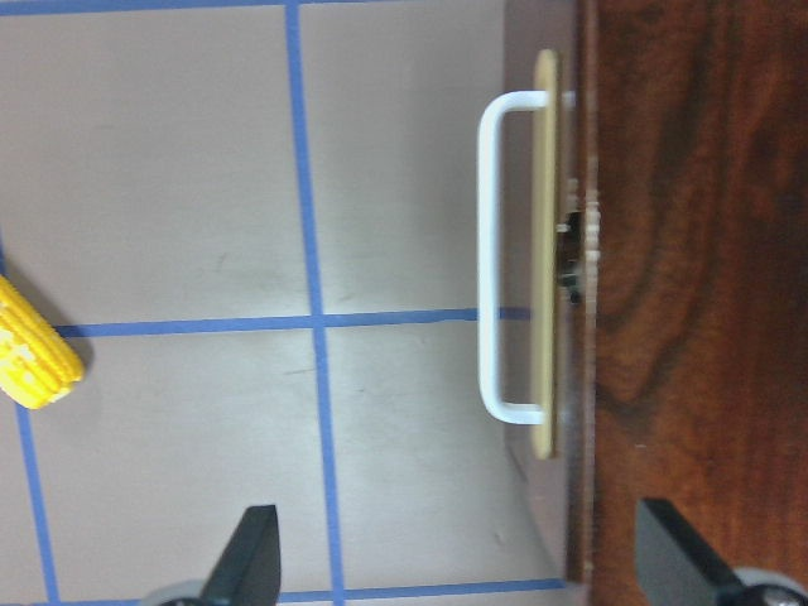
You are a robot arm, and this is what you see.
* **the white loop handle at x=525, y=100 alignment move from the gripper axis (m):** 0.054 to the right and 0.154 up
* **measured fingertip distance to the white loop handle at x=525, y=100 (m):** 0.246
